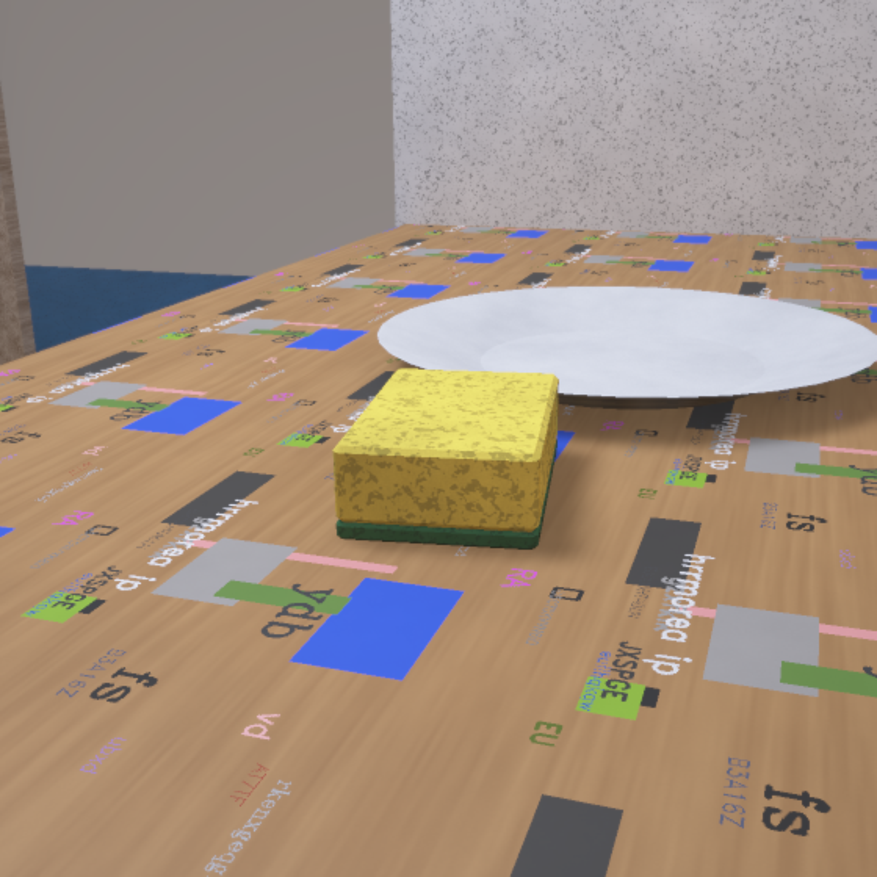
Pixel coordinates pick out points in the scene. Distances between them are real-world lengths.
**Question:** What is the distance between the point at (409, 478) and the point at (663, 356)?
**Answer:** 278 millimetres

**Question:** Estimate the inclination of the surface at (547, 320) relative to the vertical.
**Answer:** 73°

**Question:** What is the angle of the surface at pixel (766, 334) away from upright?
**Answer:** 72°

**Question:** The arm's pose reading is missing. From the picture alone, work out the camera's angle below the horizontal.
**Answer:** 18°

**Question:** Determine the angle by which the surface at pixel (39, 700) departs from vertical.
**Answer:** 90°

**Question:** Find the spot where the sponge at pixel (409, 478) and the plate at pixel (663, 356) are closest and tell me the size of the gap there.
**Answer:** 13 millimetres

